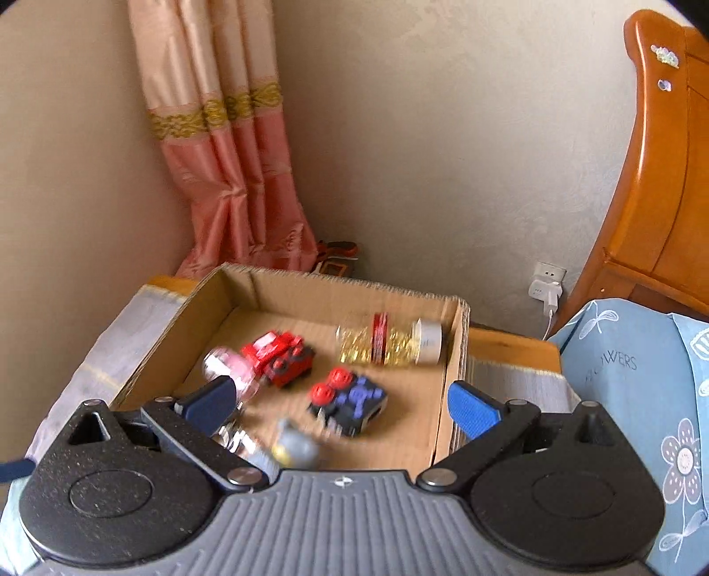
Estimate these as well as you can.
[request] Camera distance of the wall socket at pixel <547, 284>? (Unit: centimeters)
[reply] Roughly 74.0 cm.
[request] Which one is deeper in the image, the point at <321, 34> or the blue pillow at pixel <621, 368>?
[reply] The point at <321, 34>.
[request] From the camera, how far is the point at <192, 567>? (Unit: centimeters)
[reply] Roughly 3.2 cm.
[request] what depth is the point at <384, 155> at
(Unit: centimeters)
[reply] Roughly 72.4 cm.
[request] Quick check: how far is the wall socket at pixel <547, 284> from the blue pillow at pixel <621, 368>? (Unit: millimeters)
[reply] Roughly 395 mm.
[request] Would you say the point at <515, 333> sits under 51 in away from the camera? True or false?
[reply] True.
